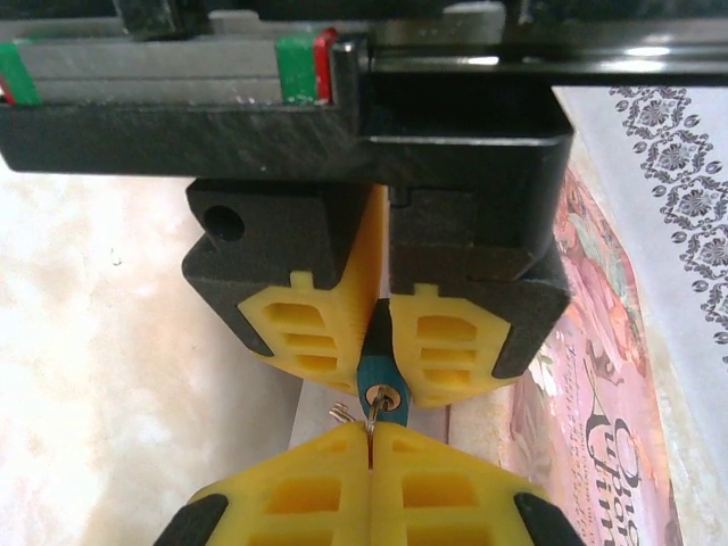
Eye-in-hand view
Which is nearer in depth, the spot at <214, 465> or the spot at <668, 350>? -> spot at <214, 465>
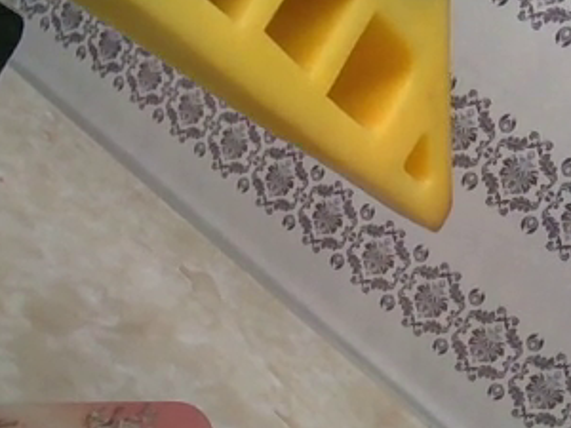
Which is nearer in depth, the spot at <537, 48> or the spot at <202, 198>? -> spot at <537, 48>
